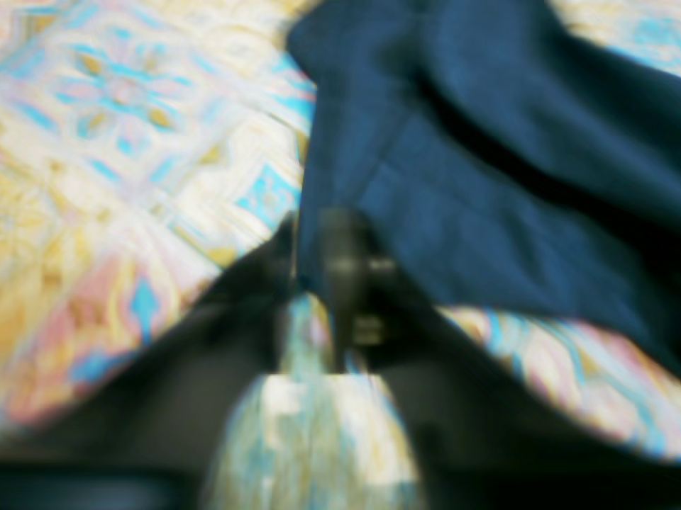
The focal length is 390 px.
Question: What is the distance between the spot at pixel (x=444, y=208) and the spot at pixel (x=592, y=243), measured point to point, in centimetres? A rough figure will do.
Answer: ~8 cm

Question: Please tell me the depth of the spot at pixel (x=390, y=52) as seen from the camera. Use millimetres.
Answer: ~215 mm

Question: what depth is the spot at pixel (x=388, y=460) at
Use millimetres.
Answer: ~161 mm

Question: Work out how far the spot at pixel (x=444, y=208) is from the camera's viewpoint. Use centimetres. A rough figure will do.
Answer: ~19 cm

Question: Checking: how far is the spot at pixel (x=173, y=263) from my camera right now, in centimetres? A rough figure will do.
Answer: ~17 cm

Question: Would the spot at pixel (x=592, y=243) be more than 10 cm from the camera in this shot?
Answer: yes

